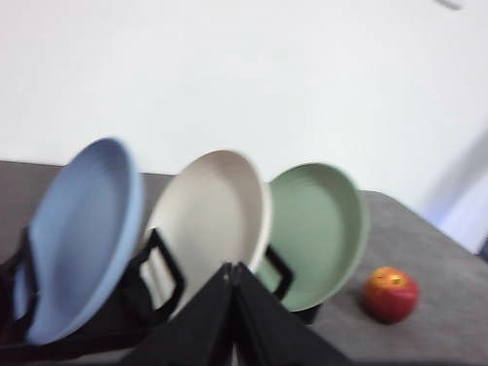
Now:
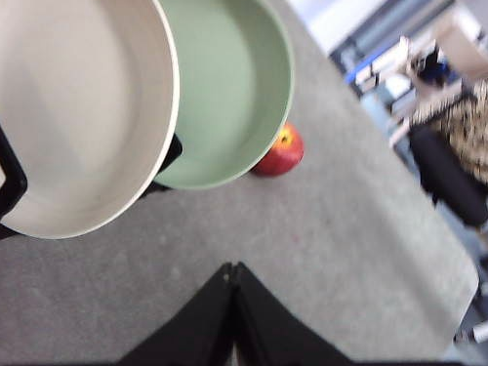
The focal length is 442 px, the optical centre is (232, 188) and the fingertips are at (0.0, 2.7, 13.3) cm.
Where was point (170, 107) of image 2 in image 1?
[261, 226]
